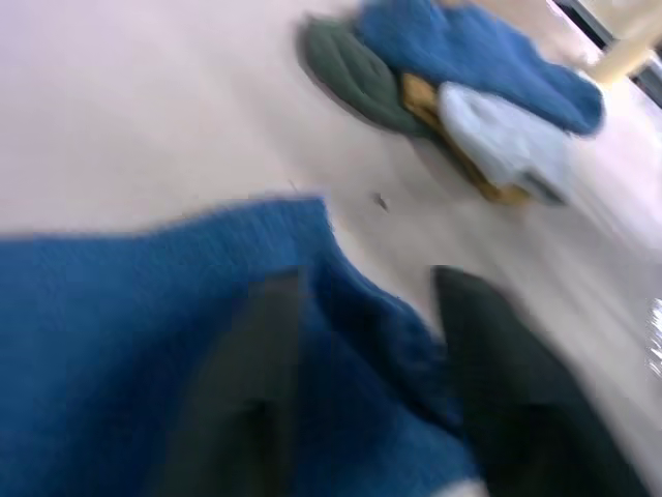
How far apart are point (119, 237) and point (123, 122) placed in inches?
1.77

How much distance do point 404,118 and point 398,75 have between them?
0.027 m

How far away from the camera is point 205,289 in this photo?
10.5cm

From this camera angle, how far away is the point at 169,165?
0.125 m

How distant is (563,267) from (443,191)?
79mm

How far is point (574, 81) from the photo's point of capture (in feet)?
0.895

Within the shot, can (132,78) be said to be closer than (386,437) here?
No

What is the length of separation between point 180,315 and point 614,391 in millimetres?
187

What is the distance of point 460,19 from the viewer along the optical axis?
234 millimetres

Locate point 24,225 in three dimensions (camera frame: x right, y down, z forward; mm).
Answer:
(-73, -6, 95)

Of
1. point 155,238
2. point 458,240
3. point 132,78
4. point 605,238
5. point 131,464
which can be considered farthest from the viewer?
point 605,238

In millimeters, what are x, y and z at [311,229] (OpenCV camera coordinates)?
(-7, -7, 137)

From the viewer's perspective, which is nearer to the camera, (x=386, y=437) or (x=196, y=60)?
(x=386, y=437)

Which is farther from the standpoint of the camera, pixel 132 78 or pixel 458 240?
pixel 458 240

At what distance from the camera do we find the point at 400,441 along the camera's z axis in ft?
0.331

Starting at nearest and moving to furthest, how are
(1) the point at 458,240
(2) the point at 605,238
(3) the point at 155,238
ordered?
(3) the point at 155,238
(1) the point at 458,240
(2) the point at 605,238

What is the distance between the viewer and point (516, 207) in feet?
0.720

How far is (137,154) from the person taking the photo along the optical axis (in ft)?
0.400

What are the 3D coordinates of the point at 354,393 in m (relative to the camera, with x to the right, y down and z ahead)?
(0.005, 0.036, 0.103)

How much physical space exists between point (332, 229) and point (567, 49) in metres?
0.423

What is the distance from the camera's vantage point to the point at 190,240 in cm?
11.3

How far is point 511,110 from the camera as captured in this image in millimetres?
211

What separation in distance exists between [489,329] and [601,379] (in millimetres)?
141
